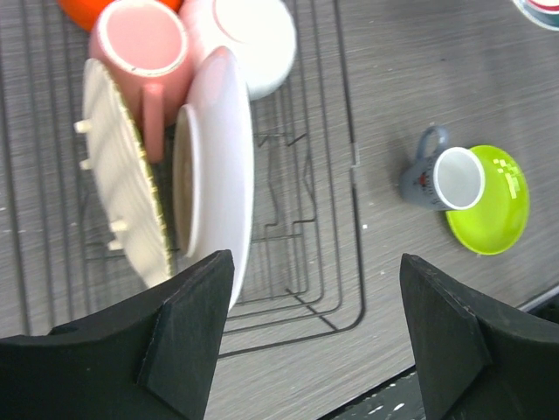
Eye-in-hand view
1. If a grasp were aimed at the exact centre of this view, on which side of the pink mug near column 140, row 35 would the gripper close, right or left?
Right
2. If the camera were level and pointing due south, would the pink mug near column 140, row 35 be toward the east or west?
East
